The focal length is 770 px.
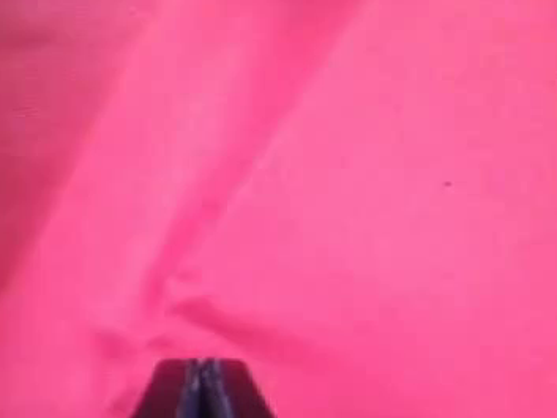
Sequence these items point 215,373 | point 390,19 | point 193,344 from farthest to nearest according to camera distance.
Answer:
point 390,19, point 193,344, point 215,373

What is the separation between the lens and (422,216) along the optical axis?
206 mm

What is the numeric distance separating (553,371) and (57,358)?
0.124 meters

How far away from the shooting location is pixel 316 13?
0.207 metres

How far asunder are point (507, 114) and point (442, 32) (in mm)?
27

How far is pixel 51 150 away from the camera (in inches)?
7.55

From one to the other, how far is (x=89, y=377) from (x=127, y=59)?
8.0 cm

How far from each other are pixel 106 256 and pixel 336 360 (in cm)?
6.3

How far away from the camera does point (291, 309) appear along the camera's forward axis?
0.645 feet

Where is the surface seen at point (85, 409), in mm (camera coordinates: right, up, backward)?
(-46, -48, -182)

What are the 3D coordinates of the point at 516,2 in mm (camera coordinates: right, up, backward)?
(63, 55, -216)

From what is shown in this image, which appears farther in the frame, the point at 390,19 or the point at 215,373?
the point at 390,19

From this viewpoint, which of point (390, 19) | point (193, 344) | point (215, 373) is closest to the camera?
point (215, 373)

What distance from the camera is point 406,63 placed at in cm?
20.9

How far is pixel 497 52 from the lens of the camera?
21.4cm

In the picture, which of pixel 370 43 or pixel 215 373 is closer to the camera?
pixel 215 373

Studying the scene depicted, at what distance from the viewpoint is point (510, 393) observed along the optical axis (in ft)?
0.668

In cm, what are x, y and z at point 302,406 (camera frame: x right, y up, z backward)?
(0.6, -4.9, -19.5)

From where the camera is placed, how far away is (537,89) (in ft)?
0.704

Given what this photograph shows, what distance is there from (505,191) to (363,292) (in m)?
0.046

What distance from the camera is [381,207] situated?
0.204 m

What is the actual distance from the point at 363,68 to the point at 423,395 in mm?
85

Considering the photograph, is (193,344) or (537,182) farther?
(537,182)
